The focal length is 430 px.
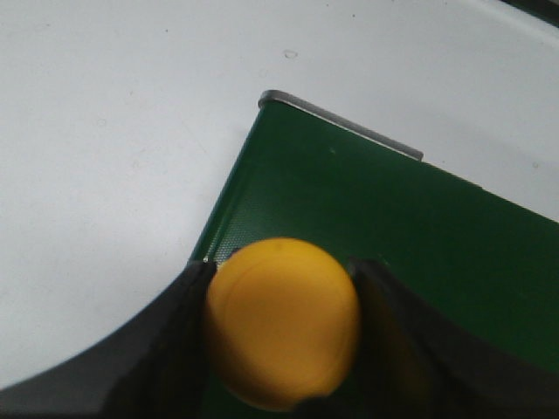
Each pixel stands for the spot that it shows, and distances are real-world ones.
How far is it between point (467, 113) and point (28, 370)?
303 millimetres

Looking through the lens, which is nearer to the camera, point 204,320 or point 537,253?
point 204,320

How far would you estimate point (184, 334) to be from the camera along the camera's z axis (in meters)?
0.091

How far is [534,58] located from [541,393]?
316 mm

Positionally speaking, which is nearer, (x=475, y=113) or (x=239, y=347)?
(x=239, y=347)

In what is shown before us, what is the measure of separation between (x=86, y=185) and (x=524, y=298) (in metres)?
0.231

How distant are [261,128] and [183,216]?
0.082m

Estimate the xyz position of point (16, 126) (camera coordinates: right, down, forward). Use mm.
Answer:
(-152, -37, 249)

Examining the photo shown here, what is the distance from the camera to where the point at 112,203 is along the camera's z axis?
245mm

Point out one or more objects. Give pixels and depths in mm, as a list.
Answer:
- yellow button [281, 322]: 101 mm

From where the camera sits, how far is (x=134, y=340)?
7.7cm

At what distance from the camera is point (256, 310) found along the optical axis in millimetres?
101

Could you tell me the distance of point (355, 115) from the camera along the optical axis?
0.282 m

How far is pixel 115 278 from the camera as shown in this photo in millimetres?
236

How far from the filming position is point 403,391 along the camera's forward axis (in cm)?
8.4

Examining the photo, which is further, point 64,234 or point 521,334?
point 64,234

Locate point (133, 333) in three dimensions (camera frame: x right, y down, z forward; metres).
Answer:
(-0.027, 0.027, 0.081)

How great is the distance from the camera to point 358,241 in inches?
7.42
